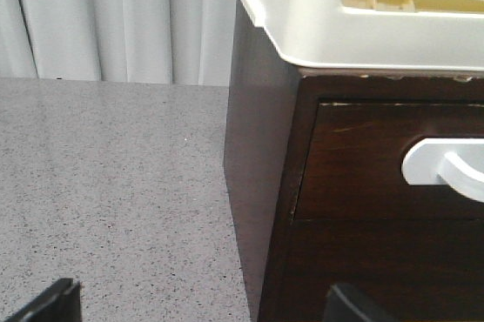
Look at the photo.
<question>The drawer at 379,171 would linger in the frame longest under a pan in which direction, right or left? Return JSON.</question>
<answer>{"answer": "right"}</answer>
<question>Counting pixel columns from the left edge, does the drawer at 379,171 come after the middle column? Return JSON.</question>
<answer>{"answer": "yes"}</answer>
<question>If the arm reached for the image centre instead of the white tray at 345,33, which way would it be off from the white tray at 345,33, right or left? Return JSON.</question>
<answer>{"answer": "left"}</answer>
